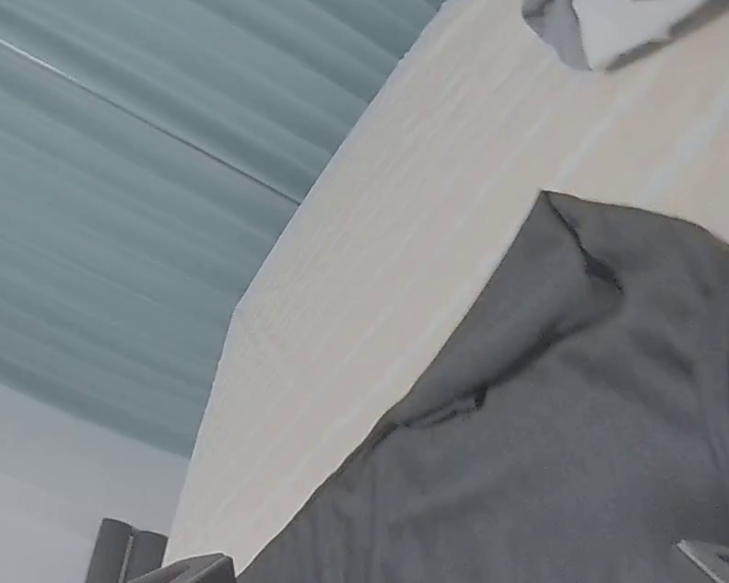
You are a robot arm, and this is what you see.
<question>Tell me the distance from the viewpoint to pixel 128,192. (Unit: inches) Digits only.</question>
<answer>66.6</answer>
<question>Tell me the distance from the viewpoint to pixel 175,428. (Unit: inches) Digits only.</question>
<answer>97.0</answer>
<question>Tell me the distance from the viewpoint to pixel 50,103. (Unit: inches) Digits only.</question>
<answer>57.9</answer>
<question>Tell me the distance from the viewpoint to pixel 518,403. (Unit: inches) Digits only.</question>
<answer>9.2</answer>
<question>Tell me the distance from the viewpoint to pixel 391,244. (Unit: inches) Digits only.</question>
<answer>20.7</answer>
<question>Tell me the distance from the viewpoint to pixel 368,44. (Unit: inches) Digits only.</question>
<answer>56.1</answer>
